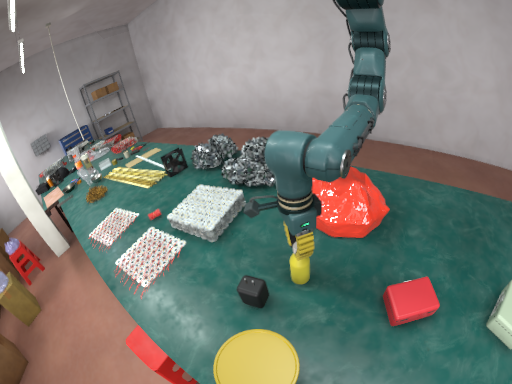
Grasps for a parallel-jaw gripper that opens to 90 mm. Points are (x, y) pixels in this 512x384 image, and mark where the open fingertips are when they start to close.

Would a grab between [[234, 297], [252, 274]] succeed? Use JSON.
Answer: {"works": true}

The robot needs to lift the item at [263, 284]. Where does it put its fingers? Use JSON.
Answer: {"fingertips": [[239, 279], [269, 288]]}

